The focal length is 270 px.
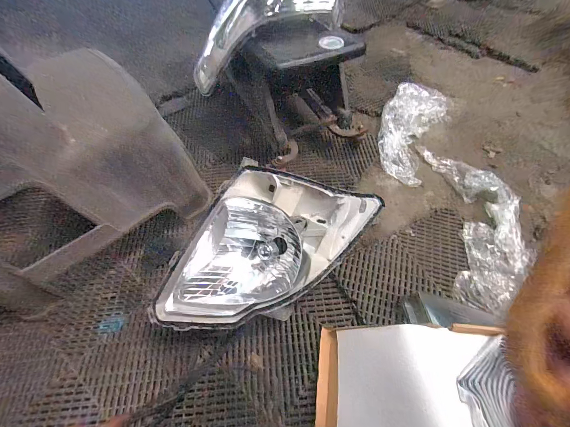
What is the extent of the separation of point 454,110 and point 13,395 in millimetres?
1370

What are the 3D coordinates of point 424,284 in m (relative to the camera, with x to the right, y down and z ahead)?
(0.327, 0.167, 0.640)

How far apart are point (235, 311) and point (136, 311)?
0.257 m

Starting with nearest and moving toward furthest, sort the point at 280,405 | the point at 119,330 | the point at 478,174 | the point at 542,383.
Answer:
the point at 542,383
the point at 280,405
the point at 119,330
the point at 478,174

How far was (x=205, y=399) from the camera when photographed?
1.747 feet

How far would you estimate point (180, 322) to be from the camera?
52.6 cm

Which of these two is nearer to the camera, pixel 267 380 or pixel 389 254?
pixel 267 380

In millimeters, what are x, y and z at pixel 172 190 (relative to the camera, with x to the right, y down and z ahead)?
(-273, -55, 672)

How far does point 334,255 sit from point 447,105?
738 mm

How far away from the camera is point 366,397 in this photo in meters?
0.492

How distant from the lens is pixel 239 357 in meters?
0.577

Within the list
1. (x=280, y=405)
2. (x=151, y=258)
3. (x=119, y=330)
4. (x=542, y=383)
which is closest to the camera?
(x=542, y=383)

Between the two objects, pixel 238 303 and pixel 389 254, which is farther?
pixel 389 254

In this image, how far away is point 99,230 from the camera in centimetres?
57.8

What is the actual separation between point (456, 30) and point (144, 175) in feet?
4.349

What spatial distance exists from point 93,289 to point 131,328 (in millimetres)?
125

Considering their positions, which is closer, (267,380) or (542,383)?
(542,383)

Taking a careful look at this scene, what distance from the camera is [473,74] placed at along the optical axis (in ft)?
3.170

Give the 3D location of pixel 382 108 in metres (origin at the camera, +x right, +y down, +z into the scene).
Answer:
(0.335, -0.358, 0.940)

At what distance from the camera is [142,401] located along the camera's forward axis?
534 mm

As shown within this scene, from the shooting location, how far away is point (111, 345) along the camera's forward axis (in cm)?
59.1

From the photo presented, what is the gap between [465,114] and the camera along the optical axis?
0.908m

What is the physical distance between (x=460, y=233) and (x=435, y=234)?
0.193 feet
